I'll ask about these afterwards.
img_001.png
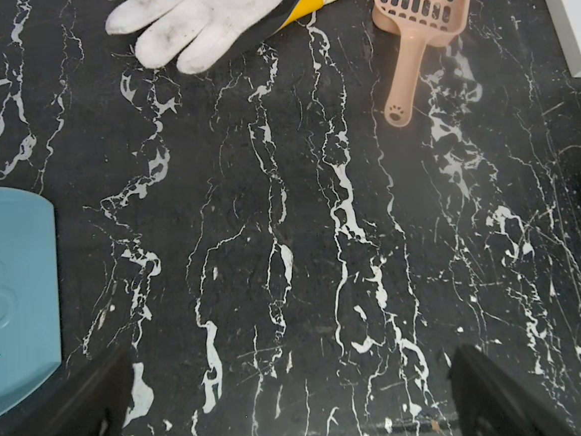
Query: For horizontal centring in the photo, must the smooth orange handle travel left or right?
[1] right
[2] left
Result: 2
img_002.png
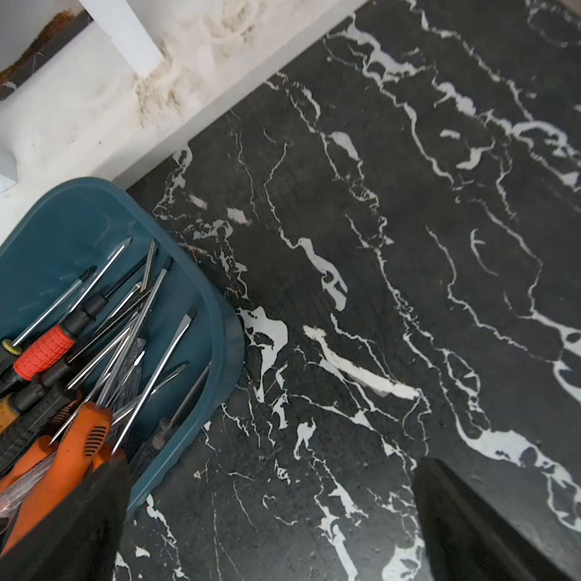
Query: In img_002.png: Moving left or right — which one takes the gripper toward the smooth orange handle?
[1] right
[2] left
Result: 2
